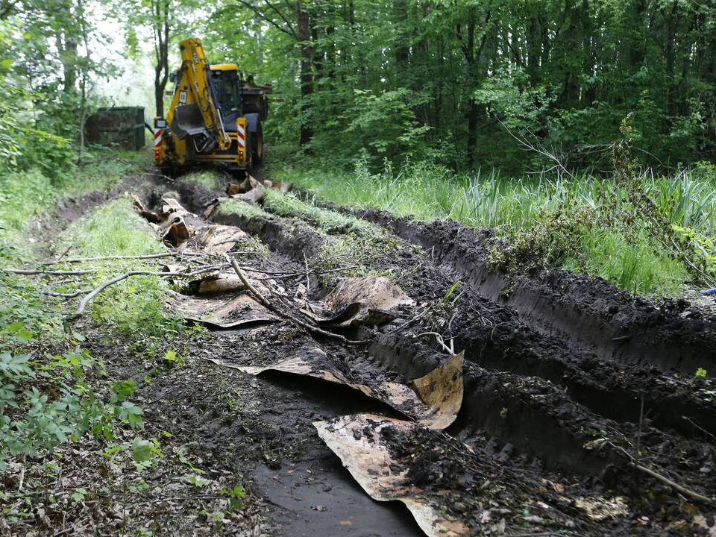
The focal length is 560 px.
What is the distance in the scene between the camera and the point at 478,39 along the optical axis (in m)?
13.7

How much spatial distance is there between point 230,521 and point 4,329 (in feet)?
4.40

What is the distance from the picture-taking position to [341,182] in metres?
11.8

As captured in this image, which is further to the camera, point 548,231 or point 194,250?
point 194,250

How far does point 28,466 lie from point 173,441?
69cm

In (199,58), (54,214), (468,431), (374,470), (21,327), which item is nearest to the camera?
(21,327)

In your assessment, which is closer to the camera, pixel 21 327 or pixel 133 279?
pixel 21 327

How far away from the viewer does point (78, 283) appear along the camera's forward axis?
4.83 m

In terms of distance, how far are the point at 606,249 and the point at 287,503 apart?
12.0 feet

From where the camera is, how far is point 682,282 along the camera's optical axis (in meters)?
4.34

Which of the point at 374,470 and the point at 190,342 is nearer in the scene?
the point at 374,470

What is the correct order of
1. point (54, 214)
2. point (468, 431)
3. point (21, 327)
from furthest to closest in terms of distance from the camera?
1. point (54, 214)
2. point (468, 431)
3. point (21, 327)

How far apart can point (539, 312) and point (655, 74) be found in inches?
288

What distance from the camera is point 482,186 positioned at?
313 inches

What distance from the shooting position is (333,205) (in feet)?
32.1

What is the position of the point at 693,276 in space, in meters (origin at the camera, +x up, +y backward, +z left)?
(-0.06, -4.35, -2.54)

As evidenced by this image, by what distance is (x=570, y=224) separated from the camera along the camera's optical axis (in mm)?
5168

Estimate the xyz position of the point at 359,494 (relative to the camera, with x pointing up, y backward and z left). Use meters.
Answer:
(-1.04, -2.61, -0.01)

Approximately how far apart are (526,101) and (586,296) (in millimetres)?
6639

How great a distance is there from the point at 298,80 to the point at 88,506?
17089 millimetres

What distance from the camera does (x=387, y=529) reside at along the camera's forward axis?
2341 mm

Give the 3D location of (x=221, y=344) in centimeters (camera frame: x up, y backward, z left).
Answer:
(-59, -437, 107)

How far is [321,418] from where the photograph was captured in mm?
3284
